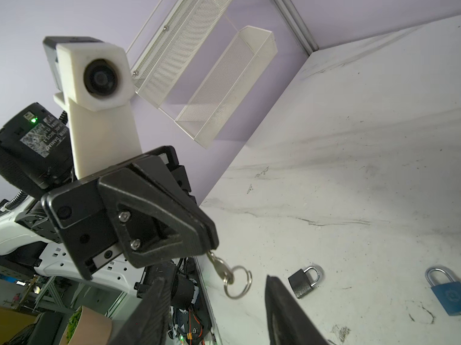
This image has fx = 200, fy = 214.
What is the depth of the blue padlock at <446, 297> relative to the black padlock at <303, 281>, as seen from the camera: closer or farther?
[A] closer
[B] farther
A

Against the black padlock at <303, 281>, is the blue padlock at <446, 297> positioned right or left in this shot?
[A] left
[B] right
B

